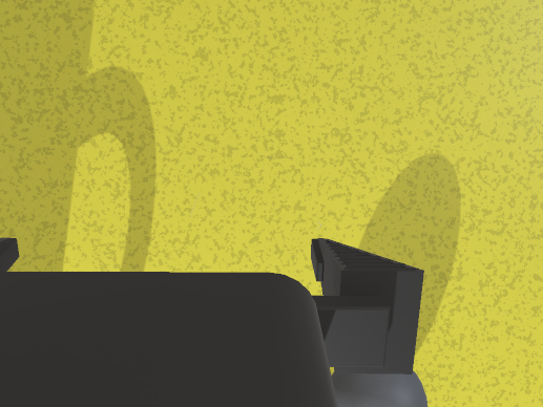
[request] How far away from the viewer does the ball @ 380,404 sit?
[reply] ~10.0 inches
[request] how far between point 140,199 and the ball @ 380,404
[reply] ~5.8 inches
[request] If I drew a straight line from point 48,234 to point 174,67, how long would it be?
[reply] ~4.2 inches
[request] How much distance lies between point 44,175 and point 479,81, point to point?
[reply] ~9.0 inches
